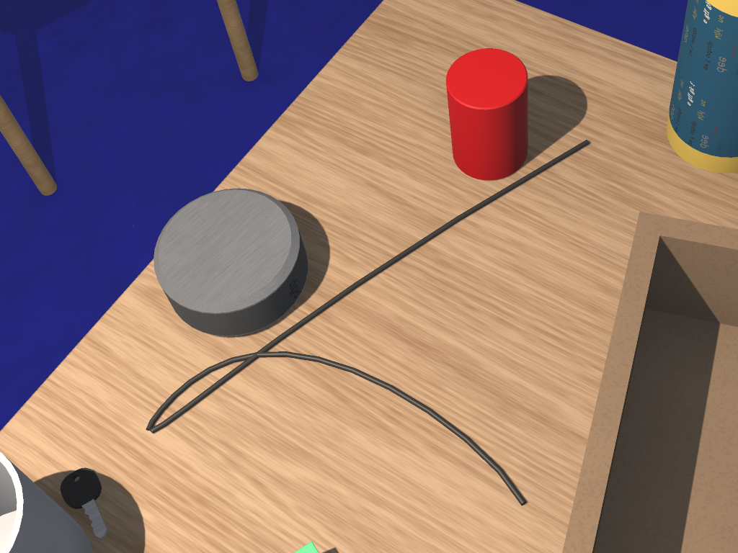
- Say the depth of the key at pixel x=85, y=497.
- ~56.2 cm
- Please report the distance between the lens and the cylinder at pixel x=488, y=113.
- ~58.8 cm
- How much distance separates the camera from the can at pixel x=231, y=262?
- ~59.1 cm
- Depth to pixel x=689, y=111, please.
- ~59.8 cm
- Which sits closer to the camera, pixel x=274, y=19 or pixel x=198, y=284, in this frame?
- pixel x=198, y=284
- Along the viewing direction, how far away is pixel x=700, y=425?
- ~54.0 cm
